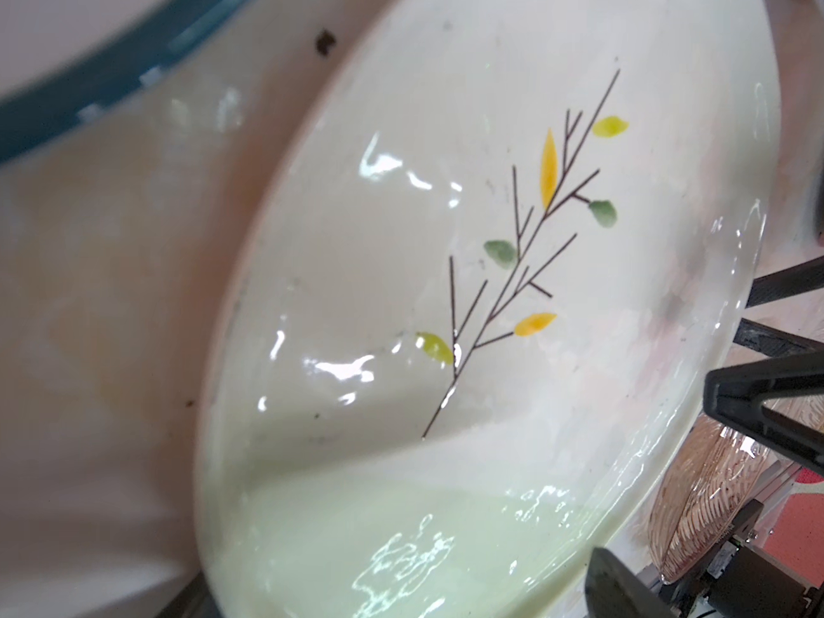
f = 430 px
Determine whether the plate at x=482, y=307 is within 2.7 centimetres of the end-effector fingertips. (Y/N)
N
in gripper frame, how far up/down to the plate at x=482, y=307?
4.7 centimetres up
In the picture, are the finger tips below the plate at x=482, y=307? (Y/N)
Y
